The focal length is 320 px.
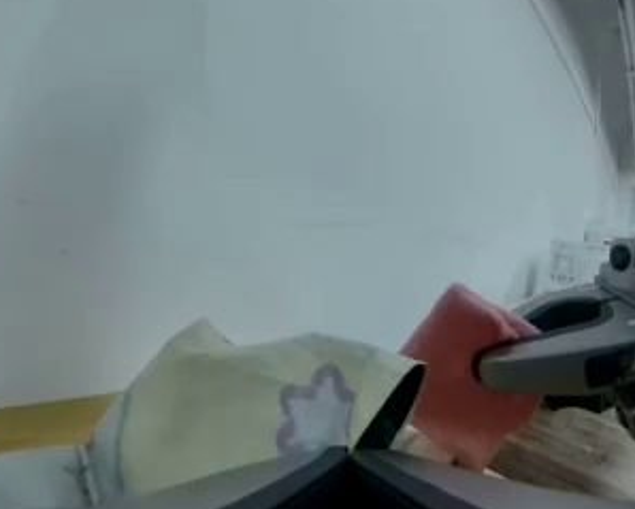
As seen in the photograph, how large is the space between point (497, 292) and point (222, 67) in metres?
1.055

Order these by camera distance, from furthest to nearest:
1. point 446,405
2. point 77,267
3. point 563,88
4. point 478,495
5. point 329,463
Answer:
1. point 563,88
2. point 77,267
3. point 446,405
4. point 329,463
5. point 478,495

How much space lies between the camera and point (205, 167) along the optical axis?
0.432 meters

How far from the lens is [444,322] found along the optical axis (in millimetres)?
166

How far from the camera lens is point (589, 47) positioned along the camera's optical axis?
1.811m

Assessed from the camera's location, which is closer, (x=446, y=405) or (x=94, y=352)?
(x=446, y=405)

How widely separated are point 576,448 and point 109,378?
5.999 ft

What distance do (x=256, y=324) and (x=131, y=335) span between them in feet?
0.615

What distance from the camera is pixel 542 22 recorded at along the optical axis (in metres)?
1.148

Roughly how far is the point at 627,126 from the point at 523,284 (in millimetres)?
3746

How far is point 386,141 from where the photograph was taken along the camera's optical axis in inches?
24.59

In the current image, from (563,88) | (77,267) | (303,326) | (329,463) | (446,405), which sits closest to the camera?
(329,463)

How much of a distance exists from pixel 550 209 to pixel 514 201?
493 millimetres

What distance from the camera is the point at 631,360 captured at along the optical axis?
0.118m

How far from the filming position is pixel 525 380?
143mm

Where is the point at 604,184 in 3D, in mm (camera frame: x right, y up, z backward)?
(2657, 733, -2351)

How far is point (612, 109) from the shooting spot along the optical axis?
2540 mm

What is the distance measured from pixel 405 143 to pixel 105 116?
1.788 feet

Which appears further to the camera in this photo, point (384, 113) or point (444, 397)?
point (384, 113)

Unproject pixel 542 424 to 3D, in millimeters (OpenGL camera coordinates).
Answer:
(1149, -864, -1280)

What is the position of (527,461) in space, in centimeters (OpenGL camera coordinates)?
(96.2, -94.7, -112.1)

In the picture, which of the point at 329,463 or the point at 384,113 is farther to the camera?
the point at 384,113

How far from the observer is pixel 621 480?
840 millimetres
